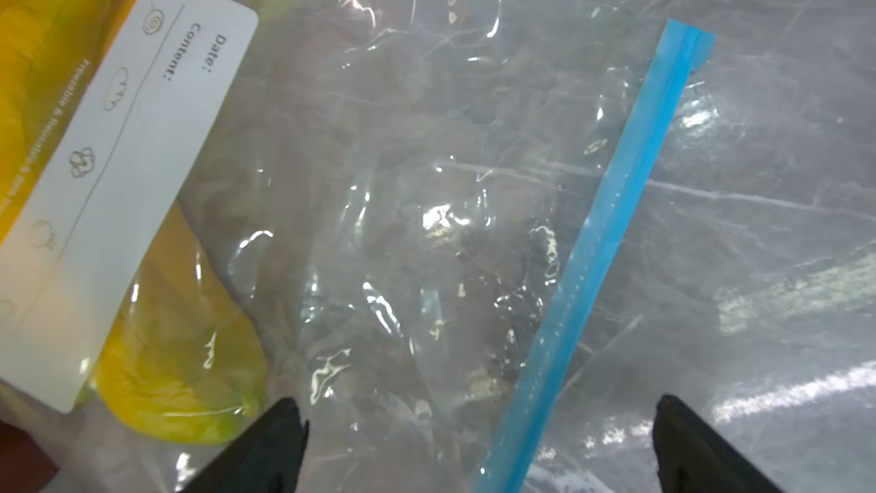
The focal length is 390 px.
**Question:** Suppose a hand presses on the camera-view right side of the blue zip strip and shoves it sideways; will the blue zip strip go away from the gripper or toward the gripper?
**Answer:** toward the gripper

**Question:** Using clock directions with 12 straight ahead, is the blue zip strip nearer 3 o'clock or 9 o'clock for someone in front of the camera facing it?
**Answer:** 9 o'clock

